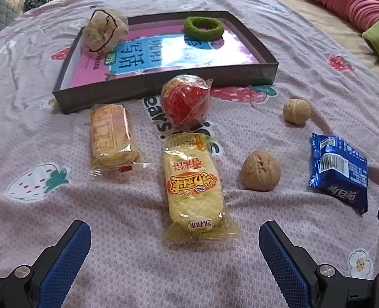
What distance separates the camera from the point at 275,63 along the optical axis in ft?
0.913

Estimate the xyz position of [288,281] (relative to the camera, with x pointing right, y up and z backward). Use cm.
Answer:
(4.1, -5.1, -7.6)

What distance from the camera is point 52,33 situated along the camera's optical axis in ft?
1.423

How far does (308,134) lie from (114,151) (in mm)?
200

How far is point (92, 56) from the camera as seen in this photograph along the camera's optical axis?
348 millimetres

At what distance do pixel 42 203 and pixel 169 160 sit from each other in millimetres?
119

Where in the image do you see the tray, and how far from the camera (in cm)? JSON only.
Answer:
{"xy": [131, 80], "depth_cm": 26.0}

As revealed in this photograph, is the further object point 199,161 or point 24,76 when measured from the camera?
point 24,76

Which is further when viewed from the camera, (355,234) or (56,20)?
(56,20)

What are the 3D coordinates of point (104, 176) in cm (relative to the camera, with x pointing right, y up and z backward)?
(-7.3, -1.9, -18.7)

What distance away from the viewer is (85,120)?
0.254 meters

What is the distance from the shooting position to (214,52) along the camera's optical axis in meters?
0.347

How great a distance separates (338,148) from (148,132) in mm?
196

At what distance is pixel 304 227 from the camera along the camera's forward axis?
0.533 feet

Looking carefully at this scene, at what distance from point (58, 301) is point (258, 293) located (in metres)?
0.123

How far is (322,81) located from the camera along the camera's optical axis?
0.301 metres

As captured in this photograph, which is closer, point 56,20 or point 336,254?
point 336,254

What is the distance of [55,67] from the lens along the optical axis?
337mm
